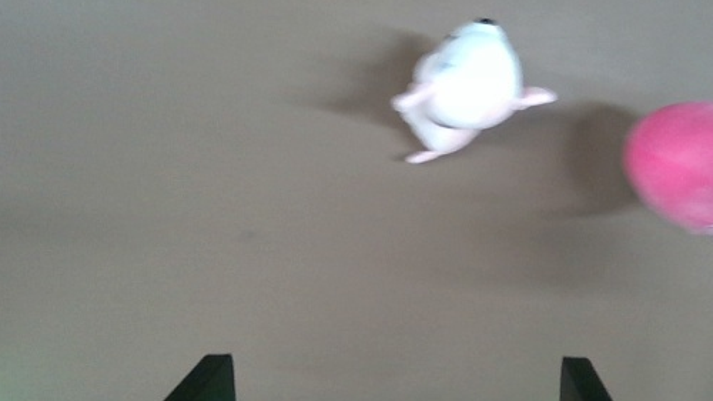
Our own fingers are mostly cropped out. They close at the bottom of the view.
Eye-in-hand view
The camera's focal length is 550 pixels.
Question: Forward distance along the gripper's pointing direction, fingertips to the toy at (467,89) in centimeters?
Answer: Something like 40 cm.

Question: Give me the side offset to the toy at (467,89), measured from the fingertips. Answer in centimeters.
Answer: 4 cm right to line up with the toy at (467,89).

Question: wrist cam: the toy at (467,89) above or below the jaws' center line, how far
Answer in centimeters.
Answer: The toy at (467,89) is 12 cm up.

